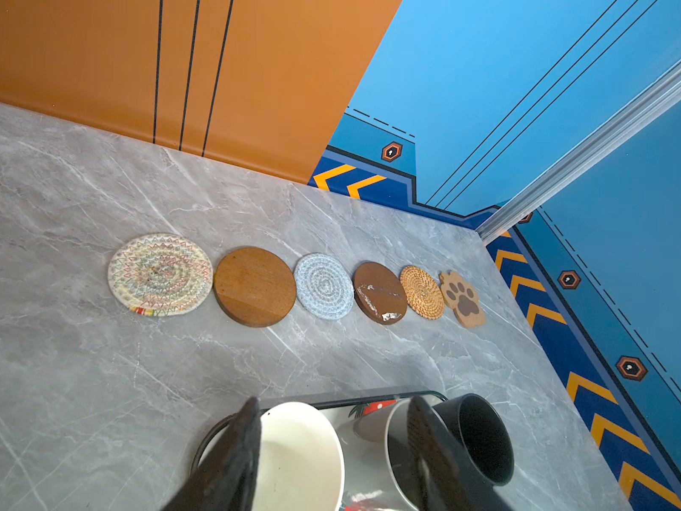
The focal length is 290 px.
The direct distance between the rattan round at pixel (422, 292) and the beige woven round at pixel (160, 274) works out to 434 mm.
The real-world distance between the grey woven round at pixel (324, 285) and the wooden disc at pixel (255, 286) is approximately 109 mm.
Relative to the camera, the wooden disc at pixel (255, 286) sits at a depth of 378 mm.
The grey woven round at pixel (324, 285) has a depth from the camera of 443 mm.
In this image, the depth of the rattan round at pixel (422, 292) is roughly 558 mm.
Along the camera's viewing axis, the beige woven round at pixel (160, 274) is 332 mm out.
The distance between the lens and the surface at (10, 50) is 332 mm.
